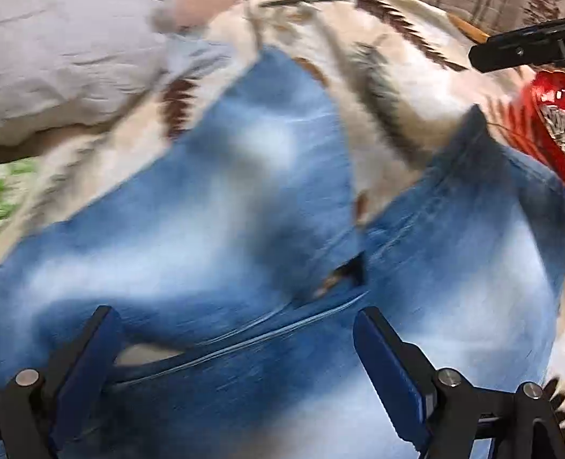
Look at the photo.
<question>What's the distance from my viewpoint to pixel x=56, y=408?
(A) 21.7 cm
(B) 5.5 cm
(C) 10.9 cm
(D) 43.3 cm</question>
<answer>B</answer>
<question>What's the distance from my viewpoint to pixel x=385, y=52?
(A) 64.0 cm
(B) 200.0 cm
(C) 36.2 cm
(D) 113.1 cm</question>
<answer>C</answer>
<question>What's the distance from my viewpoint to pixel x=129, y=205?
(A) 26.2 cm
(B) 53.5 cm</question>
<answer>A</answer>
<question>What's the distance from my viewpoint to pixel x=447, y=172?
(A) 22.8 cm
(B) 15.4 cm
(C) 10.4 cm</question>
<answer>A</answer>
